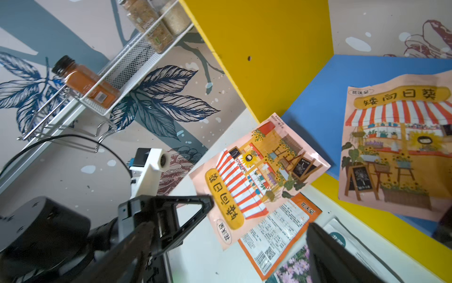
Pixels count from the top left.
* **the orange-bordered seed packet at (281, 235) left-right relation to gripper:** Right
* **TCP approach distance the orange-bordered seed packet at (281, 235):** 0.146m
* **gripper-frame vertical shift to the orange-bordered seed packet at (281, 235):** Down: 0.218m
